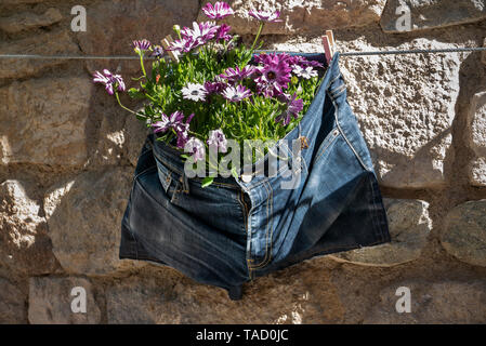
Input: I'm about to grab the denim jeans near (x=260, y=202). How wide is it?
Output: roughly 0.46 m
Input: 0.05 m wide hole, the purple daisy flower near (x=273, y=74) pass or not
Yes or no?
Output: no
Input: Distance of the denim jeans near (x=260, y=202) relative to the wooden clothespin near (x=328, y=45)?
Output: roughly 0.30 m
